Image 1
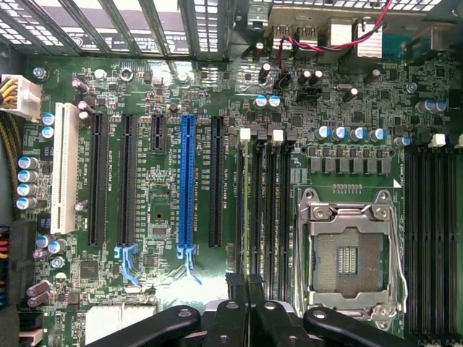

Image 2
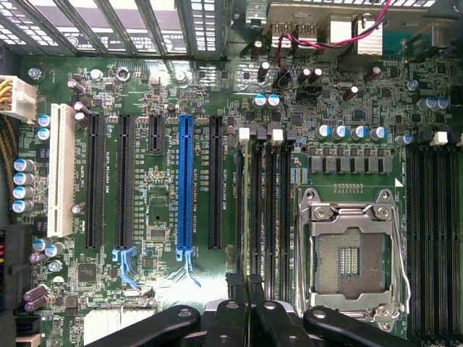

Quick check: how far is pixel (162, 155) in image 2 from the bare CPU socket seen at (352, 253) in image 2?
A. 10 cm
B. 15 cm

B. 15 cm

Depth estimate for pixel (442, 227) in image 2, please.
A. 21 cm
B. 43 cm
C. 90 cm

A. 21 cm

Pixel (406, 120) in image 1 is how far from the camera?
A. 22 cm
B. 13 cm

A. 22 cm

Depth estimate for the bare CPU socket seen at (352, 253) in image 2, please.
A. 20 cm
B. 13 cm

A. 20 cm

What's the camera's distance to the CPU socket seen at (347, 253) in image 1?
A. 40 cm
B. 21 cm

B. 21 cm

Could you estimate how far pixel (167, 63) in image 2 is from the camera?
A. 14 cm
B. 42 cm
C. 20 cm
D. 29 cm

C. 20 cm

